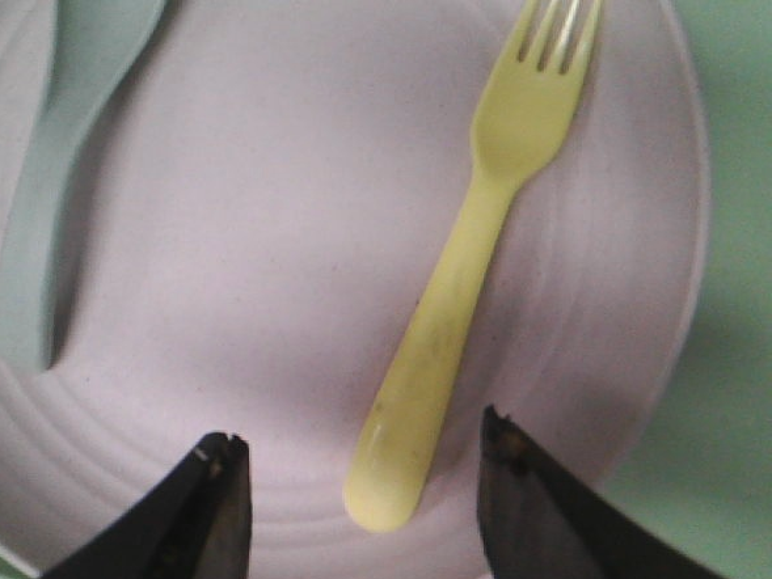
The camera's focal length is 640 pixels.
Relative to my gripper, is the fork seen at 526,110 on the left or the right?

right

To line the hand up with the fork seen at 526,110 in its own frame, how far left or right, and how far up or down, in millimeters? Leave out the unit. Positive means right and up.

(45, 57)

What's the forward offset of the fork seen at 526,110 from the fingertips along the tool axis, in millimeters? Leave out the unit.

88

